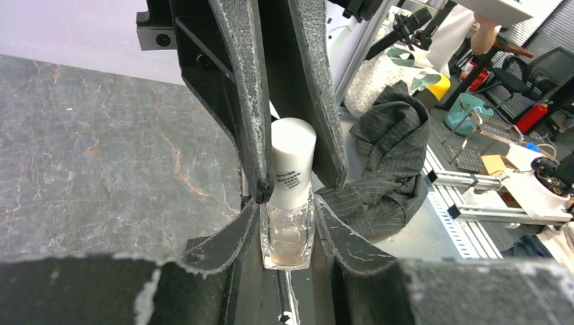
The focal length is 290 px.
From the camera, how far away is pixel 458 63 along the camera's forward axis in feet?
13.074

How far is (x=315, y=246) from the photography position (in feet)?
0.365

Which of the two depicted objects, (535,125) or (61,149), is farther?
(535,125)

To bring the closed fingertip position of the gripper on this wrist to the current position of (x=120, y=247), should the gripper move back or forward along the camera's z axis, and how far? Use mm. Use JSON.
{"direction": "forward", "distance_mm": 272}

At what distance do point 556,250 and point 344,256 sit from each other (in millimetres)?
1007

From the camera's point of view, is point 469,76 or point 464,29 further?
point 469,76

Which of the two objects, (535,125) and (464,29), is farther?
(535,125)

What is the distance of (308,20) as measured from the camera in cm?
8.6

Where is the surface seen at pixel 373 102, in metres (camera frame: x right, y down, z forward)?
(0.224, -0.167, 0.804)

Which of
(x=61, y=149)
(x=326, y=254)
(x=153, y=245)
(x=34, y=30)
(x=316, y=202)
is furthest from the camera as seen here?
(x=34, y=30)

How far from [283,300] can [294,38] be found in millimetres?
430

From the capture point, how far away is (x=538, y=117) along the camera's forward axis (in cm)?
329.4

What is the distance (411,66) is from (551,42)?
379.4 centimetres

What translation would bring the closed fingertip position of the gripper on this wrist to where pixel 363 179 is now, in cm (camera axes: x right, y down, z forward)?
(15.6, 1.5, 47.6)

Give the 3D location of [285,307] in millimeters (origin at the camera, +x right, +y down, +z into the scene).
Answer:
(-10, 215, 435)

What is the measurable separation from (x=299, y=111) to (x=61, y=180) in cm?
52.2

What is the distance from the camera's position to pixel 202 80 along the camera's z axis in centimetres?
12.1

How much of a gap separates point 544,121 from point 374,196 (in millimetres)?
3973

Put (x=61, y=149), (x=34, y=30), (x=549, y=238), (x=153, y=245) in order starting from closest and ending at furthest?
(x=153, y=245) → (x=61, y=149) → (x=34, y=30) → (x=549, y=238)

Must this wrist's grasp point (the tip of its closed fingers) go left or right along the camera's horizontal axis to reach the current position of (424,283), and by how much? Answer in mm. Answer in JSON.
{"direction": "right", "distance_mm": 17}

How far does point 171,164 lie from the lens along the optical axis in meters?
0.552

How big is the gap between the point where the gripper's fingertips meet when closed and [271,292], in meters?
0.346

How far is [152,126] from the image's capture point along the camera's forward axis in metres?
0.602

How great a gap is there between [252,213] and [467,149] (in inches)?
113.31

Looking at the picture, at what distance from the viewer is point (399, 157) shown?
0.704m

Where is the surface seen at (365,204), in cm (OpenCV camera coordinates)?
(14.8, 8.1, 58.4)

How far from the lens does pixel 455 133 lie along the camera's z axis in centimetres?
267.4
